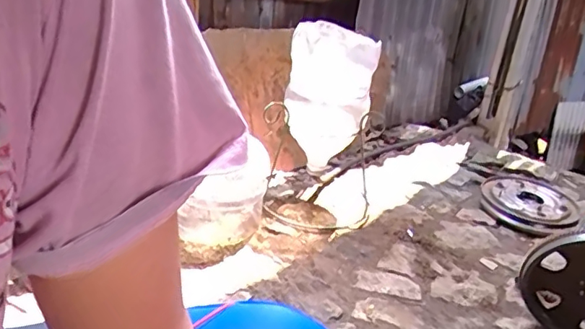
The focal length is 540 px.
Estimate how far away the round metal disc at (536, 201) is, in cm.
178.7
